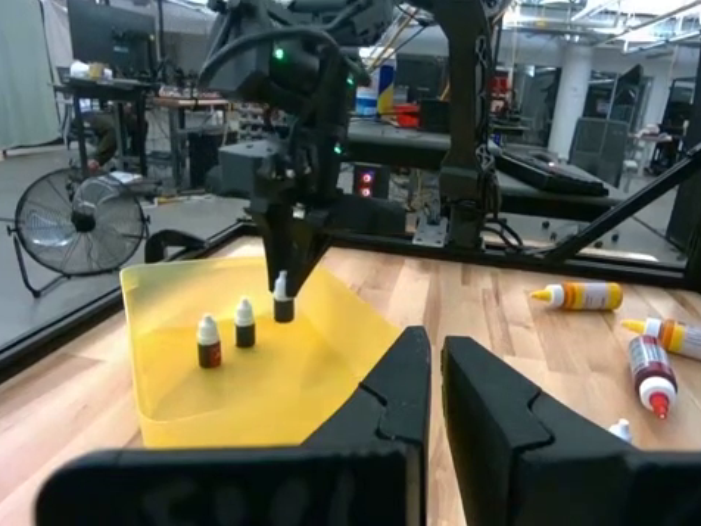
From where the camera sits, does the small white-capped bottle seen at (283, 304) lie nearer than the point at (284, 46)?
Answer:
no
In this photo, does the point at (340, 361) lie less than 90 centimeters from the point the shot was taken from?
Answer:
yes
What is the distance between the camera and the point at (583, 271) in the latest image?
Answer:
74.3 centimeters
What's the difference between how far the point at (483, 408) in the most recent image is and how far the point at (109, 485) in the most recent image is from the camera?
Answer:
3.3 centimeters
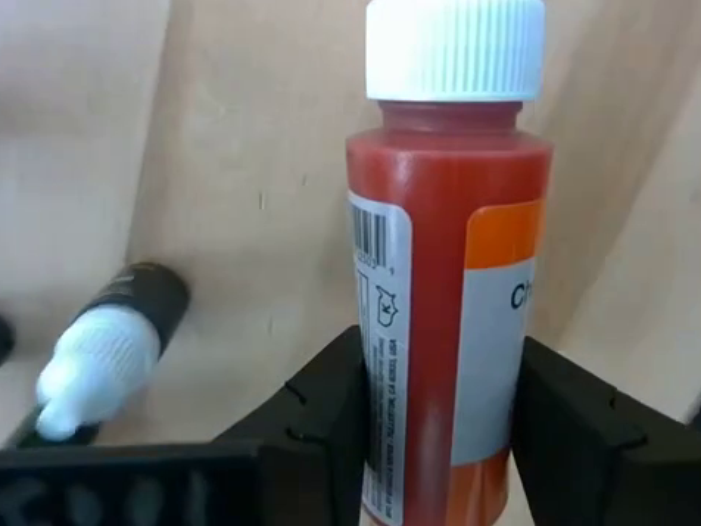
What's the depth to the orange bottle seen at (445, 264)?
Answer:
7.1 centimeters
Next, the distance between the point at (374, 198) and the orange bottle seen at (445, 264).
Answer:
1.5 centimeters
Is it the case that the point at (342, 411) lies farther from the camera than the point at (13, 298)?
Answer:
no
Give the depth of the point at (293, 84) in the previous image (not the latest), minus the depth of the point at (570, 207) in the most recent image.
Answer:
23.6 centimeters
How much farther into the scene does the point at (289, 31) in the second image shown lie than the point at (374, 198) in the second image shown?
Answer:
3.5 centimeters
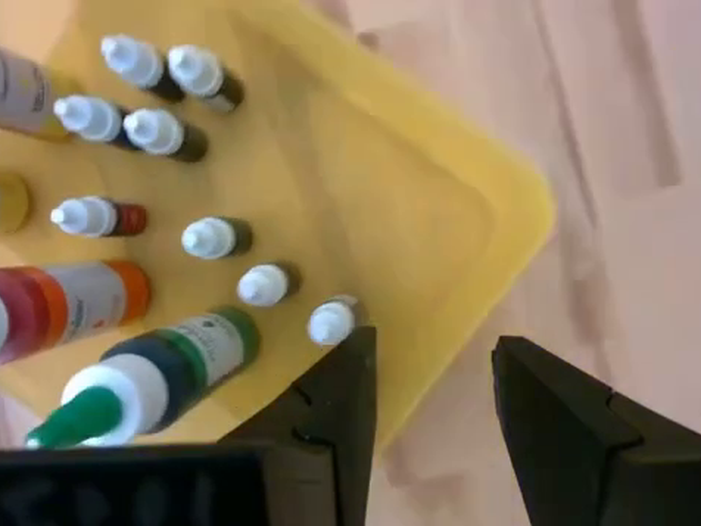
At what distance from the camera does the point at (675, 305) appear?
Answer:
21.5 centimeters
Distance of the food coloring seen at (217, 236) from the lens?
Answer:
20.7 centimeters
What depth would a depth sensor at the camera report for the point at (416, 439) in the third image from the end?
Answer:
5.9 centimeters
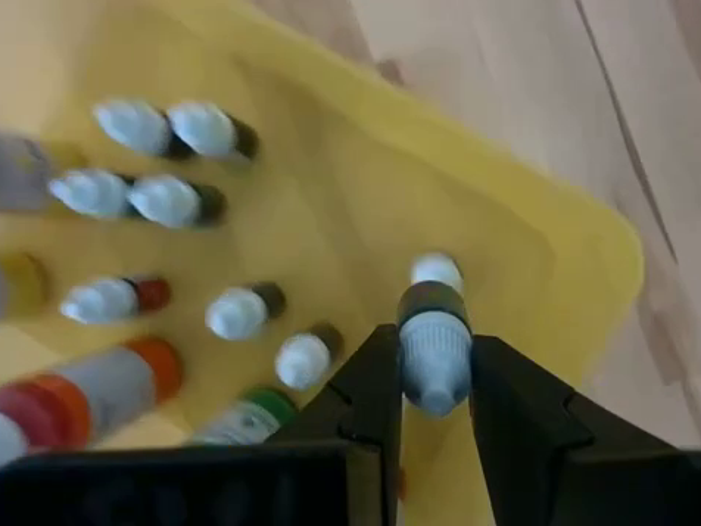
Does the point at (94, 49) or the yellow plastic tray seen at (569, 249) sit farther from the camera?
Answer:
the point at (94, 49)
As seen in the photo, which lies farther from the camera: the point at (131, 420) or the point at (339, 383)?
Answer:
the point at (131, 420)
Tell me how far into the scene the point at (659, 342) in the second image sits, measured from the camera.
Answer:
14.4 centimeters
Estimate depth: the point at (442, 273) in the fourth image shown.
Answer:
19.4 centimeters
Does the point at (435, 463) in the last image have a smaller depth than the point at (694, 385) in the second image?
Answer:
no
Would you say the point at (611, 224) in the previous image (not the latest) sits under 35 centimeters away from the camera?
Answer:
yes
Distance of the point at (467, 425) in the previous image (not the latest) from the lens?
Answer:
23.4 centimeters
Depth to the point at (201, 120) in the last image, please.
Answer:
17.5 centimeters
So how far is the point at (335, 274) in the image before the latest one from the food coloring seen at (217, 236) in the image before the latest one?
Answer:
6.1 centimeters
